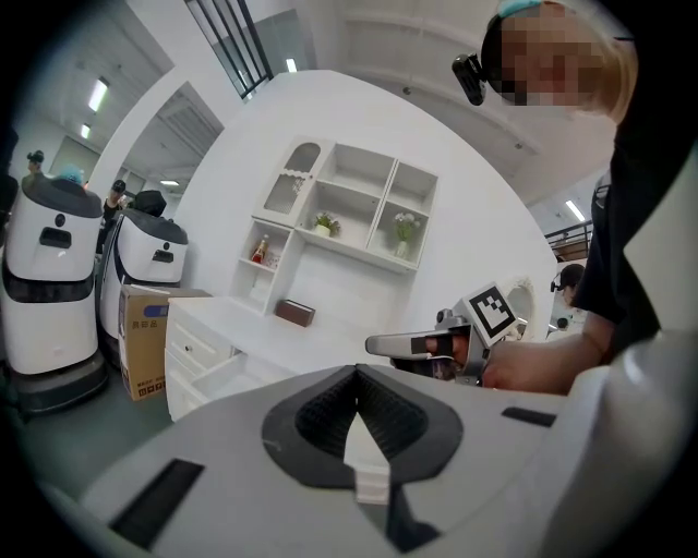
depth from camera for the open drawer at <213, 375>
Approx. 342 millimeters

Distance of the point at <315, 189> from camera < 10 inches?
No

